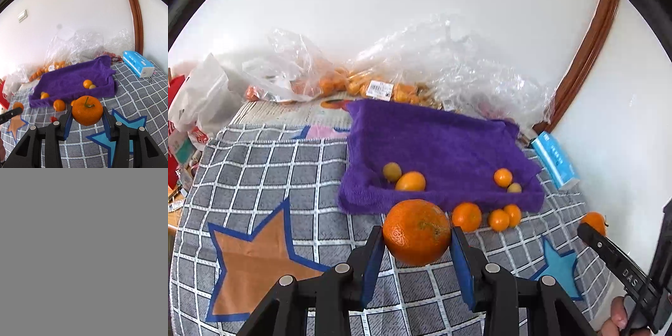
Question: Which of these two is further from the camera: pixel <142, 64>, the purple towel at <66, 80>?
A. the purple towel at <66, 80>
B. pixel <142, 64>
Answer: A

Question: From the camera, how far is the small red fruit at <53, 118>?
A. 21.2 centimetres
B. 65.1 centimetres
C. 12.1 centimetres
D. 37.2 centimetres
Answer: A

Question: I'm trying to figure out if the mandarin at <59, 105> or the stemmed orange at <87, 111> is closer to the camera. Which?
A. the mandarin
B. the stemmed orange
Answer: B

